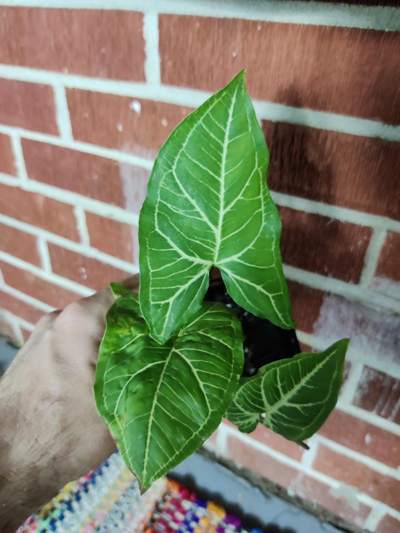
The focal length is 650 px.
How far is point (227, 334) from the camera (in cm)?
63.9
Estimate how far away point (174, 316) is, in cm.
63.5
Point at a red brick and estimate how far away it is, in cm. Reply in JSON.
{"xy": [87, 174], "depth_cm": 92.1}
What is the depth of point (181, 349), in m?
0.643
